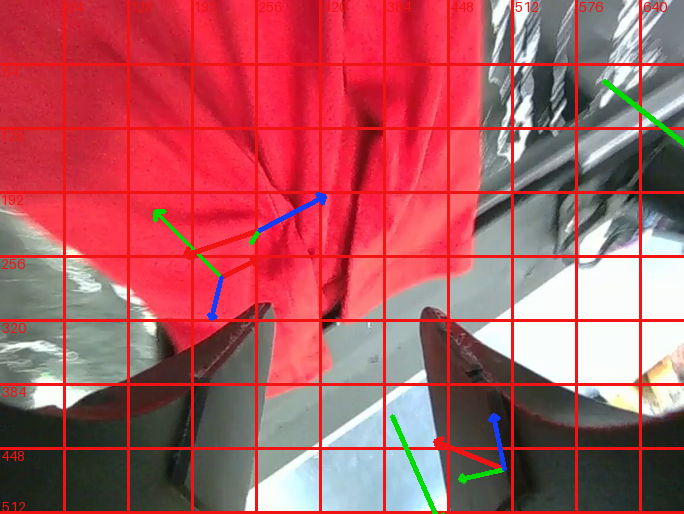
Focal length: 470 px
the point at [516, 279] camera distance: 15.8 inches.
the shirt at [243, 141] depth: 8.4 inches.
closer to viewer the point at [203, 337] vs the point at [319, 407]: The point at [203, 337].
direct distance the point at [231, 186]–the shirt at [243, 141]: 0.9 inches.
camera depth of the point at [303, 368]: 12.7 inches.
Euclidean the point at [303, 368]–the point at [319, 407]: 2.2 inches.
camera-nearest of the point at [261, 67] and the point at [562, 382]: The point at [261, 67].
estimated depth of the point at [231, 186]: 8.8 inches.
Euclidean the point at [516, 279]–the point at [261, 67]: 11.6 inches.
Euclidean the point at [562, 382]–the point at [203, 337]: 20.6 inches.
